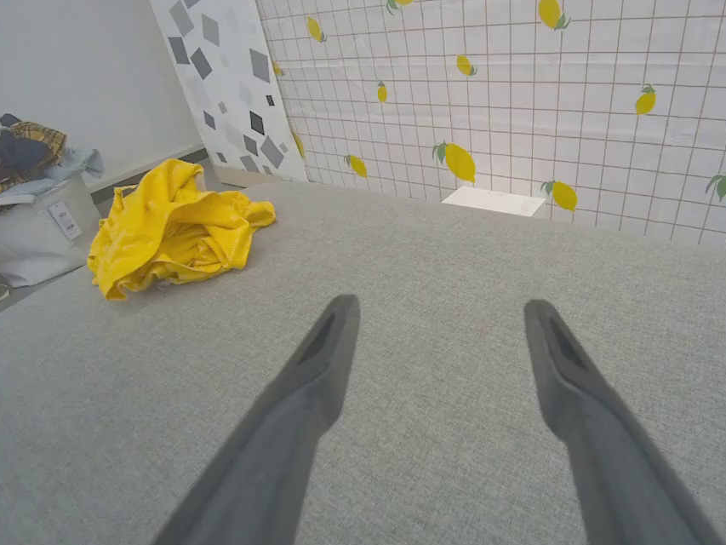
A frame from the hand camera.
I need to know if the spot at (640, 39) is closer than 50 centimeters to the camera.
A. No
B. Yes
A
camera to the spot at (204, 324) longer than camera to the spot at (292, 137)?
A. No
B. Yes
A
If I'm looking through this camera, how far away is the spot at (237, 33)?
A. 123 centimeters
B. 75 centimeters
A
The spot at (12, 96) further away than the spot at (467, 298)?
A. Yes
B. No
A
